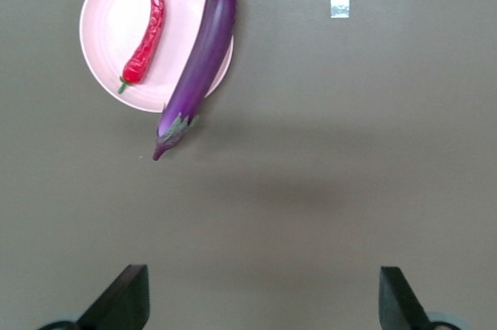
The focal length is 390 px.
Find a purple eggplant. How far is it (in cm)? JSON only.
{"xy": [208, 54], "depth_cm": 47.4}
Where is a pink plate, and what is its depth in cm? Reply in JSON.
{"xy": [116, 11], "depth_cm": 51.9}
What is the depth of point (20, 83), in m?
0.544
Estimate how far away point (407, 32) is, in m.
0.528
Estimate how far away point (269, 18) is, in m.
0.526
